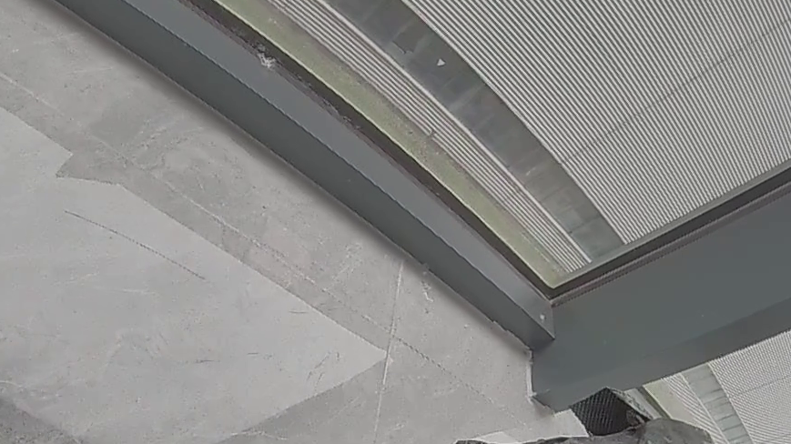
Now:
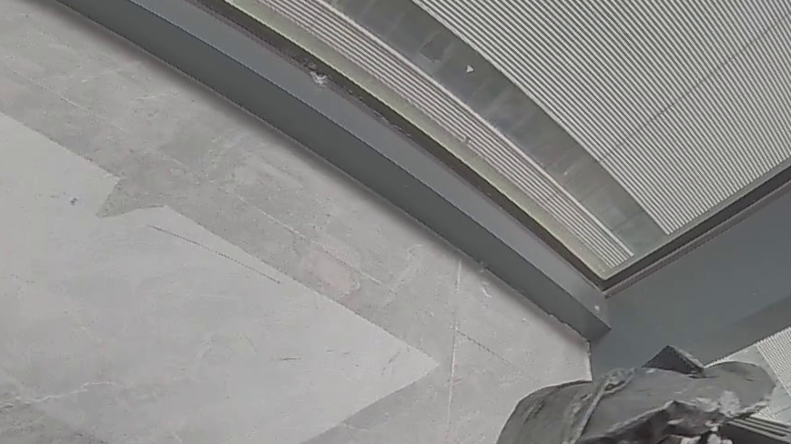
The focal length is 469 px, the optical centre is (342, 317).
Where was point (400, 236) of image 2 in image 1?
[340, 233]
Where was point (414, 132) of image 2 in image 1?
[365, 125]
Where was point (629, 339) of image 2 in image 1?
[573, 352]
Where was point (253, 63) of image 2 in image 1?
[196, 41]
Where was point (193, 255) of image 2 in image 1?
[111, 245]
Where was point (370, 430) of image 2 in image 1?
[291, 440]
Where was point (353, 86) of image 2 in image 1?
[304, 73]
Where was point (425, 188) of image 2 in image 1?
[370, 185]
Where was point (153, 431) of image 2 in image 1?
[53, 435]
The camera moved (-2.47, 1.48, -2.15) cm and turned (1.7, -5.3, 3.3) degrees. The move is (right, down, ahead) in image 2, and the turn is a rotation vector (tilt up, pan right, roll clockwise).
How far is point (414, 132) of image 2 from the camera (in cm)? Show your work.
Match in image 1: (365, 125)
Lens distortion: too large to triangulate
Estimated depth: about 52.5 cm
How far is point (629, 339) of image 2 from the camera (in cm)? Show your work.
Match in image 1: (573, 352)
Lens distortion: too large to triangulate
Estimated depth: about 56.6 cm
